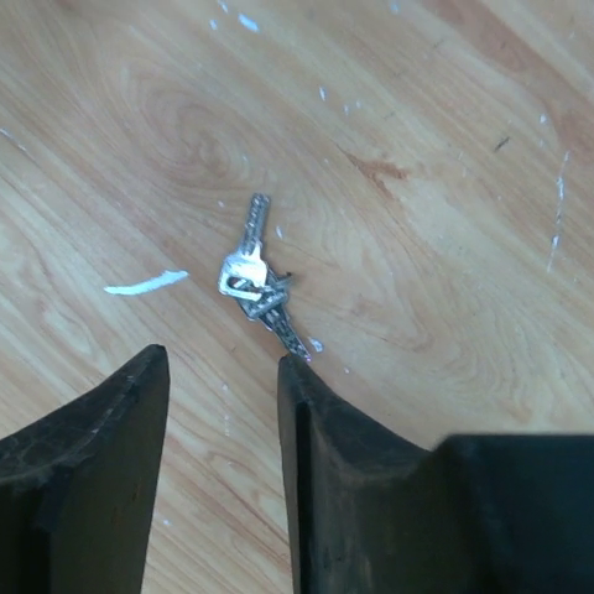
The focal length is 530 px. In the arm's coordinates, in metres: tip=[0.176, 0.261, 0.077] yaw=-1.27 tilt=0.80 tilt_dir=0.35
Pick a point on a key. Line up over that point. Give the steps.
Key: pixel (245, 266)
Where the gripper would land: (237, 327)
Error right in the picture ≈ 0.004 m
Error up in the picture ≈ 0.024 m
Picture right, in the arm's axes = (cos(yaw), sin(yaw)) = (cos(-1.27), sin(-1.27)) = (0.296, -0.955)
Picture up, in the arm's axes = (-sin(yaw), cos(yaw)) = (0.955, 0.296)
Move = error right × picture right + error up × picture up = 0.004 × (0.296, -0.955) + 0.024 × (0.955, 0.296) = (0.024, 0.003) m
New position = tip + move = (0.176, 0.261) + (0.024, 0.003) = (0.200, 0.264) m
Length of the move = √(0.024² + 0.003²) = 0.024 m
Lined up to begin with (within 0.02 m)? 0.024 ≥ 0.02, so no
